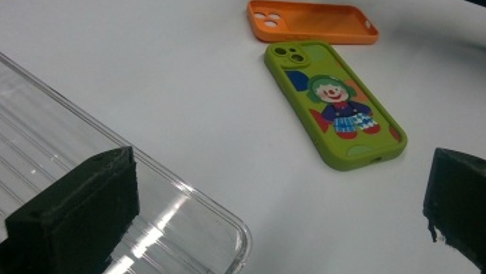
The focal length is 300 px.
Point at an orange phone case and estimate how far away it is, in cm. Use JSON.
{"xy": [313, 21], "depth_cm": 36.3}
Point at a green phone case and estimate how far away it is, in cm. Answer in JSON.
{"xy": [336, 102], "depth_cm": 25.8}
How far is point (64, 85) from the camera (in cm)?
24.2
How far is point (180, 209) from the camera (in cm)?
18.9
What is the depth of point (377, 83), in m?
0.304
